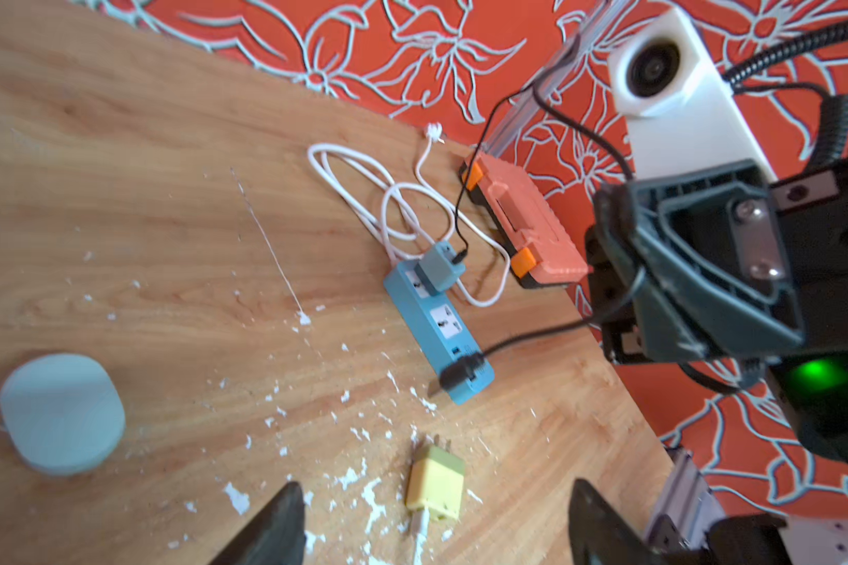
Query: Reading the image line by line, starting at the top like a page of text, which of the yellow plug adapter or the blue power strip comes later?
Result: the yellow plug adapter
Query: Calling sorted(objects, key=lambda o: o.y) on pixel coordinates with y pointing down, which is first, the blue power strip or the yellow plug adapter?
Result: the blue power strip
